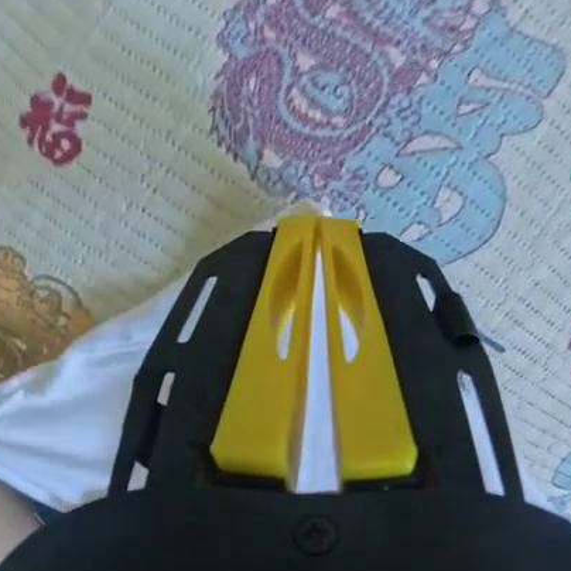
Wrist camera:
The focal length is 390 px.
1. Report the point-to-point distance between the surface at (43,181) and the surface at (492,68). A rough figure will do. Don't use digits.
Twenty-seven centimetres
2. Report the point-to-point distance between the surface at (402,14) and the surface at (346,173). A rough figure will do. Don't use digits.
Nine centimetres
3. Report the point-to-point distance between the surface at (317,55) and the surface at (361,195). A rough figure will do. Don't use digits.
Eight centimetres
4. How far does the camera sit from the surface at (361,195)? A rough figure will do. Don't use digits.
Twenty centimetres
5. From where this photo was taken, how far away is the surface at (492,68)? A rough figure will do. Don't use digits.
Seventeen centimetres
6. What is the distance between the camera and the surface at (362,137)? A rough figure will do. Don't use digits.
Nineteen centimetres
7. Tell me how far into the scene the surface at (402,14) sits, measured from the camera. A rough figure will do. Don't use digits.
Seventeen centimetres
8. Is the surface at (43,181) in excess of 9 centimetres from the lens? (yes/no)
Yes
